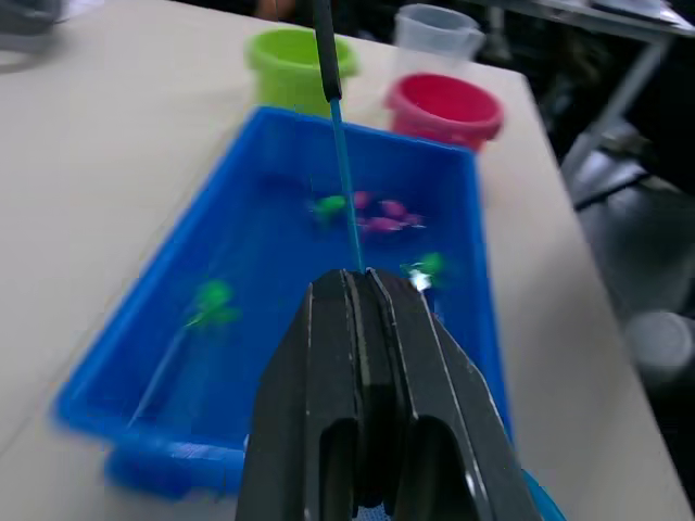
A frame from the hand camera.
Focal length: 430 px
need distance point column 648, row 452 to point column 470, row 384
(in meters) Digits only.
0.291
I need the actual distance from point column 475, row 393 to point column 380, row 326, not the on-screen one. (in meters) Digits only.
0.017
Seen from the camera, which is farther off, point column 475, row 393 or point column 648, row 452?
point column 648, row 452
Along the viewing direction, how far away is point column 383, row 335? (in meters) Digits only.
0.067
